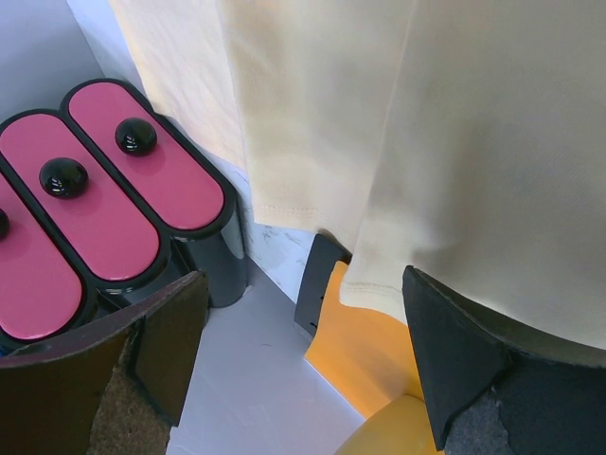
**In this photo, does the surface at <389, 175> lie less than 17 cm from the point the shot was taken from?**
yes

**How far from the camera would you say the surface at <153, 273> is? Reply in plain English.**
Around 26 cm.

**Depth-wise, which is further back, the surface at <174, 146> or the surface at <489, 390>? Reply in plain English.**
It would be the surface at <174, 146>.

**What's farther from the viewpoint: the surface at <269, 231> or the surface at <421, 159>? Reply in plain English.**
The surface at <269, 231> is the more distant one.

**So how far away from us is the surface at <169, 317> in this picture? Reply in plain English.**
About 11 cm.

